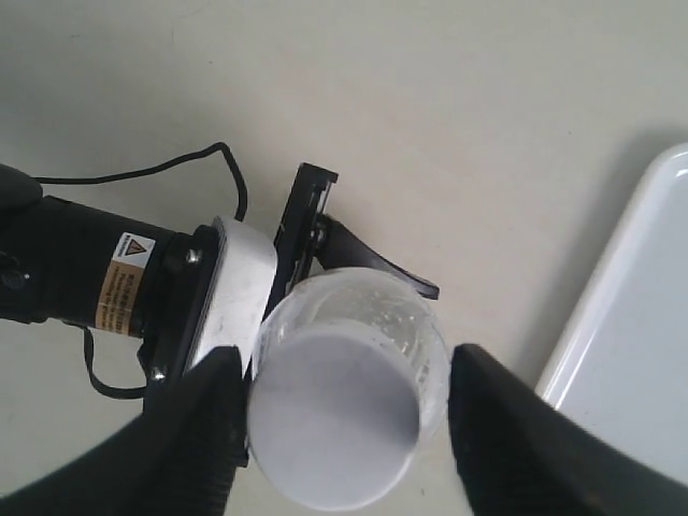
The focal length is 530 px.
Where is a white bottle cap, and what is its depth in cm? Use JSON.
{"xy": [335, 411], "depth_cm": 11.1}
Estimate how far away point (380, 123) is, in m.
0.347
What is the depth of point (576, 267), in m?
0.317
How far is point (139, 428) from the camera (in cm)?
8.3
